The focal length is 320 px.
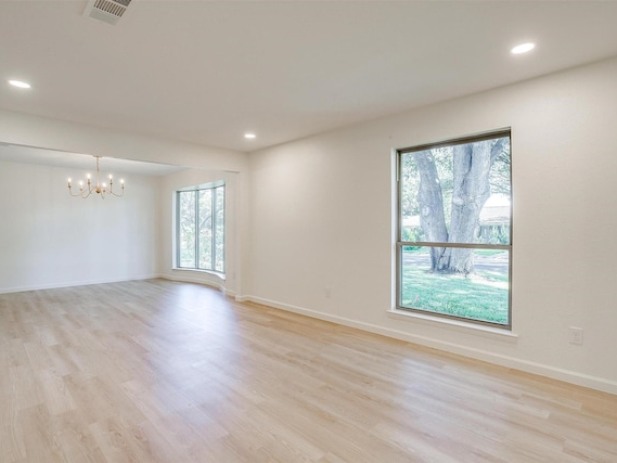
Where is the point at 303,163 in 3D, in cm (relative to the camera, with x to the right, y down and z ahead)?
(-8, -99, 466)

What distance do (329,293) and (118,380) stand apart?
99.4 inches

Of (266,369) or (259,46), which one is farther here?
(266,369)

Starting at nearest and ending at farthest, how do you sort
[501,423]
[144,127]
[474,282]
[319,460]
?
[319,460] < [501,423] < [474,282] < [144,127]

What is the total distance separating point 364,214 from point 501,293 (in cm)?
164

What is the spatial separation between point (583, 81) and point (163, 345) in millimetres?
4536

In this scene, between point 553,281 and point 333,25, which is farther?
point 553,281

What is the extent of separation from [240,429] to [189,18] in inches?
100

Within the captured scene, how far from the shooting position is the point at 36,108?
3386 mm

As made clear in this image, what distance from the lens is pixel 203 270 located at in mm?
7363

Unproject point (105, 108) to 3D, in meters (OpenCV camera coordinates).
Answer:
(-2.14, -1.29, 3.40)

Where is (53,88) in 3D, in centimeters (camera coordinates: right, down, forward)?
(-230, -129, 291)

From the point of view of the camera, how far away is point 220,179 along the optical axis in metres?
6.47

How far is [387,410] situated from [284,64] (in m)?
2.66

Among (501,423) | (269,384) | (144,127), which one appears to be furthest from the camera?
(144,127)

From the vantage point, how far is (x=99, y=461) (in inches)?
68.0

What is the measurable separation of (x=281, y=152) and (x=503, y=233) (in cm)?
323

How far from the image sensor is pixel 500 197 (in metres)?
3.07

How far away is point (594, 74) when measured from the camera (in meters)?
2.51

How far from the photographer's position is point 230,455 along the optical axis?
177 cm

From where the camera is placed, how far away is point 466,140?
3.26 metres

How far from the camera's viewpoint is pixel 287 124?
400 centimetres

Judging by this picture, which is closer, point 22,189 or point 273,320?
point 273,320
